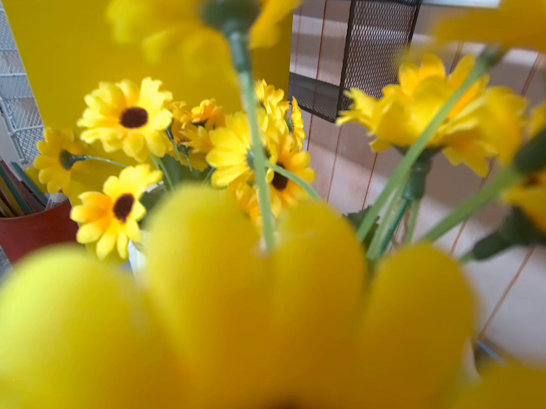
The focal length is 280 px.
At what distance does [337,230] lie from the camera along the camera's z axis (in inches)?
1.99

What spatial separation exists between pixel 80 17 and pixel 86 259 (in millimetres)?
183

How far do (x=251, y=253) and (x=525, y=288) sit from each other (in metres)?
0.392

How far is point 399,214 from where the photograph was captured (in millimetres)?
88

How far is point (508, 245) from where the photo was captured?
0.229ft

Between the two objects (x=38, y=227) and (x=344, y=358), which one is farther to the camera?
(x=38, y=227)

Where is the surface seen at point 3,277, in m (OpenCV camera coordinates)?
(-0.354, 0.088, 0.435)

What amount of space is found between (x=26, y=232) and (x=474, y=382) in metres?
0.454

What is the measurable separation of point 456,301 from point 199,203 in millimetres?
47

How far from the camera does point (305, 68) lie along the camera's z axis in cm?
50.2

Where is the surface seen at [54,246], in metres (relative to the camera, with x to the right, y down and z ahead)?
(-0.267, 0.046, 0.393)

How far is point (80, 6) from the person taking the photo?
6.53 inches

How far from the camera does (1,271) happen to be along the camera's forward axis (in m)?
0.442

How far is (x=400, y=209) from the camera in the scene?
8.7 cm

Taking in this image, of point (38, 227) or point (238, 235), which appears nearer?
point (238, 235)

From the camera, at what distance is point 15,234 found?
0.369 m

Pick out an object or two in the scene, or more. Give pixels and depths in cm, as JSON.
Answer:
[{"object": "red pen cup", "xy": [33, 228], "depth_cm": 37.2}]
